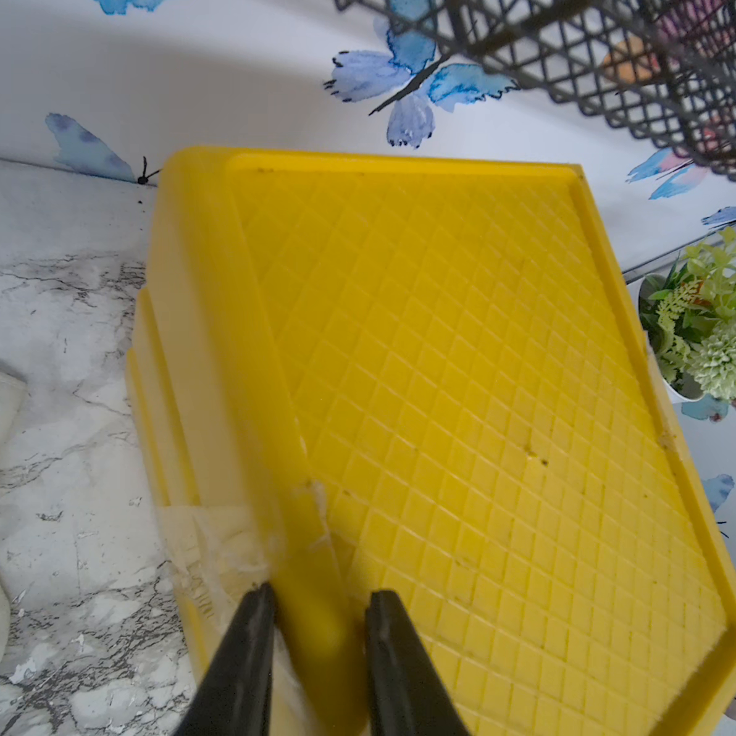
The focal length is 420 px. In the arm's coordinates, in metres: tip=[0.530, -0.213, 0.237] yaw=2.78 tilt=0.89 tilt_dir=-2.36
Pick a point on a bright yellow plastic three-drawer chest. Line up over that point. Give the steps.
Bright yellow plastic three-drawer chest: pixel (452, 380)
Where the gripper would land: (313, 608)
Gap right in the picture ~ 0.046 m
Gap up in the picture ~ 0.056 m
Picture right, in the arm's axes = (cos(yaw), sin(yaw)) = (cos(2.78), sin(2.78)) = (-0.935, 0.354)
Picture up, in the arm's axes = (-sin(yaw), cos(yaw)) = (-0.354, -0.935)
Move = gap right * picture right + gap up * picture up = 0.046 * (-0.935, 0.354) + 0.056 * (-0.354, -0.935) = (-0.063, -0.036) m
Goal = tip + move = (0.530, -0.213) + (-0.063, -0.036) = (0.467, -0.249) m
Distance to move = sqrt((-0.063)**2 + (-0.036)**2) = 0.073 m
Lined up before moving (within 0.02 m)? 0.073 >= 0.02, so no
